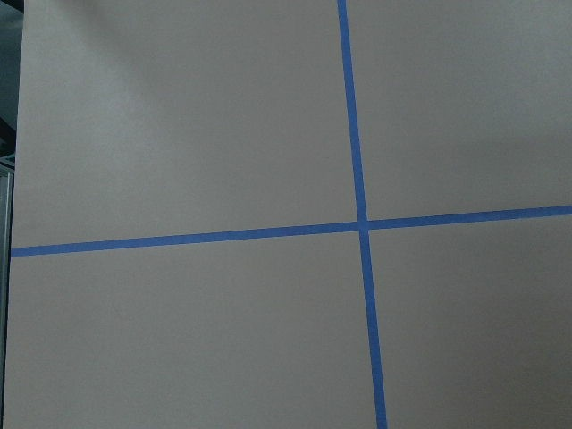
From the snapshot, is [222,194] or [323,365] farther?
[222,194]

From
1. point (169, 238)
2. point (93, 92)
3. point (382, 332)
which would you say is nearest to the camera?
point (382, 332)

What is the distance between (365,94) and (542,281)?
0.878ft

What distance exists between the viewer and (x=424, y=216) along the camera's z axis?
0.437m

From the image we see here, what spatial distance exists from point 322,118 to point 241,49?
12.9cm

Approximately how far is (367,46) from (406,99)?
77 mm

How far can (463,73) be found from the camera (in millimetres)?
458

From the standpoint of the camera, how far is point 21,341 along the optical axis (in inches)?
18.00

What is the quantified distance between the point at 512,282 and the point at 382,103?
232 mm

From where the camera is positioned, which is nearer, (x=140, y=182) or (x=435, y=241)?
(x=435, y=241)

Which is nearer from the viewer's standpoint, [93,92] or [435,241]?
[435,241]

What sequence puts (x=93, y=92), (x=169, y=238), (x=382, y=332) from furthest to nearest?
(x=93, y=92) > (x=169, y=238) > (x=382, y=332)

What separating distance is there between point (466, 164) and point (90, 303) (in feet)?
1.420

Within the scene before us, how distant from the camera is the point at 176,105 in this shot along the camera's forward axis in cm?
48.5

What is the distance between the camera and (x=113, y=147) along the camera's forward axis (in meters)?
0.484

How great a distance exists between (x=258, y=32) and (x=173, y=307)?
329 mm

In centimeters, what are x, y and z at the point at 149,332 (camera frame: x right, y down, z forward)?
(-14.6, 12.3, 44.5)

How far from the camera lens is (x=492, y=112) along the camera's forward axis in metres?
0.448

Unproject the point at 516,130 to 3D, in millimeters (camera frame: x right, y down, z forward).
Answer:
(245, -92, 442)

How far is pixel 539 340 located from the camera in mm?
406

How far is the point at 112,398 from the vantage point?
437 mm

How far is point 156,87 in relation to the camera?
1.613ft

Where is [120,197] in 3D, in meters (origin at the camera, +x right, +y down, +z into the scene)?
(-0.189, -0.023, 0.474)
